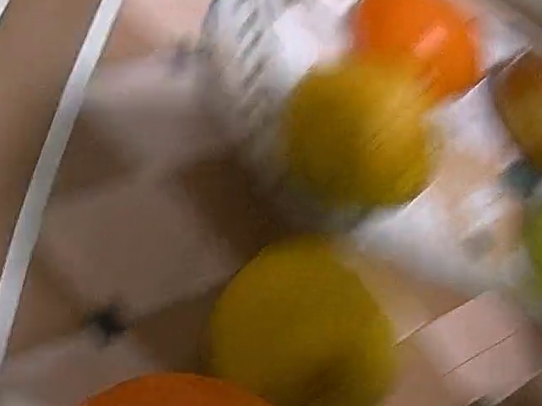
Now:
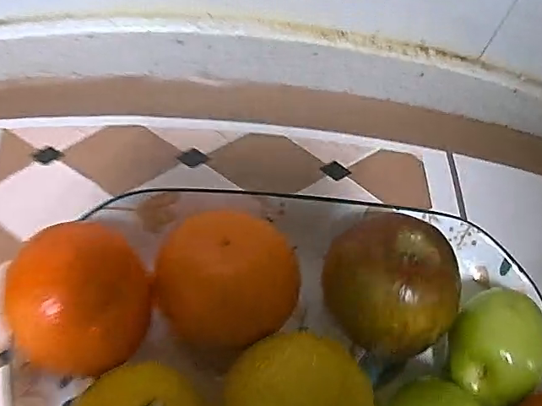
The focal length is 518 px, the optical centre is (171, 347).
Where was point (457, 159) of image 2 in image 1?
out of view
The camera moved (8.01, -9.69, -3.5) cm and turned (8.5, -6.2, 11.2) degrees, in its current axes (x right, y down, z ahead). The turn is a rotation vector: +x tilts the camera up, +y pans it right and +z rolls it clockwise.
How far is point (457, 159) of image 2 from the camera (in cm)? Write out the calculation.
Match in image 1: out of view, so can't triangulate
Estimated depth ≈ 27.9 cm
